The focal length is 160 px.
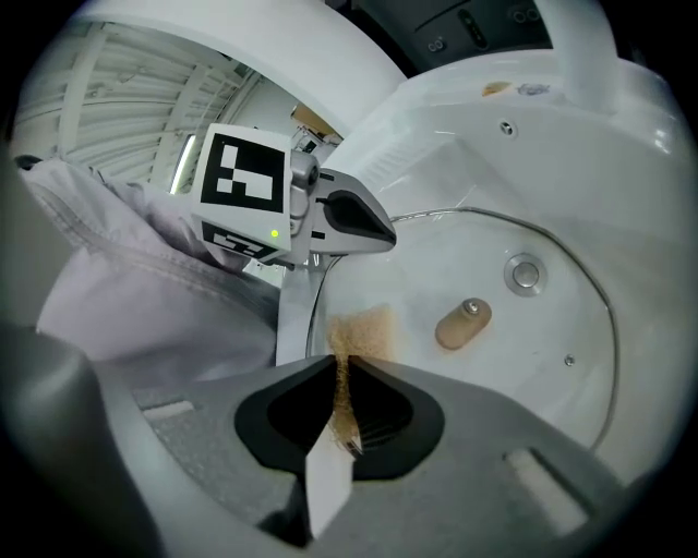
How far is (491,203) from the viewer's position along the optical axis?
0.646 feet

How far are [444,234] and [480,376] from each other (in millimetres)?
218

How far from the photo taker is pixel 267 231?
0.093m

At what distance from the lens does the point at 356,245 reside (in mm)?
162

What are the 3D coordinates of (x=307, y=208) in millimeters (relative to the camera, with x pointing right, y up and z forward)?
(-32, 55, 127)

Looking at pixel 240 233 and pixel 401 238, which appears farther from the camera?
pixel 401 238

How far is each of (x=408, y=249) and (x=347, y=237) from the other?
6.15 inches

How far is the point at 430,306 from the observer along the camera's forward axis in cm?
22.5

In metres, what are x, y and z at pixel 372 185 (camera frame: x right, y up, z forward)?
(0.047, 0.162, 0.274)

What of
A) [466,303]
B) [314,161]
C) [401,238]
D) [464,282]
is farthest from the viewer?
[401,238]

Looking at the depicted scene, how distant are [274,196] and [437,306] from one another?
238 mm

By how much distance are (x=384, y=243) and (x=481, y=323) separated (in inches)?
5.24

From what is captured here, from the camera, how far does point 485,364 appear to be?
0.476ft

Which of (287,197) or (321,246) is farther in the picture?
(321,246)

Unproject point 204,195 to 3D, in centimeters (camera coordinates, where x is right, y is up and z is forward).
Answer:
(-7.8, 4.4, 6.9)

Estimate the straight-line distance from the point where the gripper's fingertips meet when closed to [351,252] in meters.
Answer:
0.095

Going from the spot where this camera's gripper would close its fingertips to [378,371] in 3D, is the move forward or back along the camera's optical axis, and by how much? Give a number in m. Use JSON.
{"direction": "back", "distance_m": 0.023}

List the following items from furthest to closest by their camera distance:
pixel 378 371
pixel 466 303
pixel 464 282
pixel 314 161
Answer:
pixel 464 282 > pixel 466 303 > pixel 314 161 > pixel 378 371

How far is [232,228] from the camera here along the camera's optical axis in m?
0.080

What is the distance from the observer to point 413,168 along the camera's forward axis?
0.228 meters

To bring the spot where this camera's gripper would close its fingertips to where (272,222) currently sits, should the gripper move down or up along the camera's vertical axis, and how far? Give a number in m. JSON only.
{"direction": "up", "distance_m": 0.086}

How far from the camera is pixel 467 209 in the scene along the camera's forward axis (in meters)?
0.228

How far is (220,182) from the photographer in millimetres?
74

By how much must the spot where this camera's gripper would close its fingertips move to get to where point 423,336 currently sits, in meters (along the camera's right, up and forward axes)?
(0.116, -0.033, 0.106)

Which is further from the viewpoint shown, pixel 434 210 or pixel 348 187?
pixel 434 210

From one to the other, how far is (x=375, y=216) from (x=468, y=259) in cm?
16.2

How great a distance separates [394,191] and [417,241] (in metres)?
0.093
